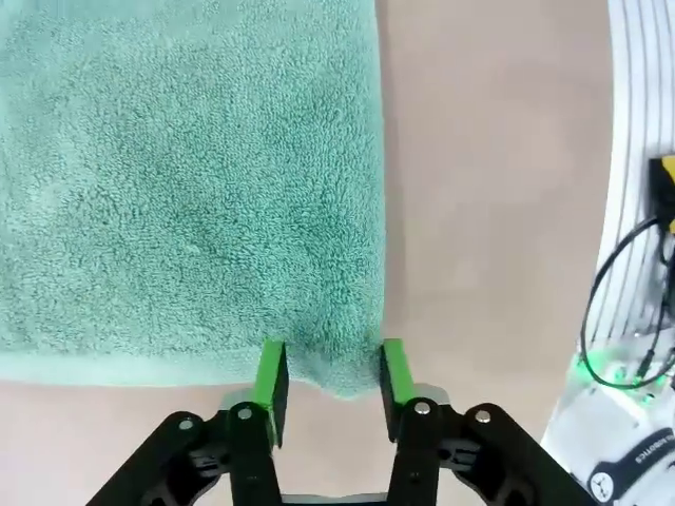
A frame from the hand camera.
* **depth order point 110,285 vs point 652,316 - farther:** point 652,316
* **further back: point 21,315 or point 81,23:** point 21,315
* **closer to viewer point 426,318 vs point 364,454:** point 426,318
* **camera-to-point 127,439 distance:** 173 mm
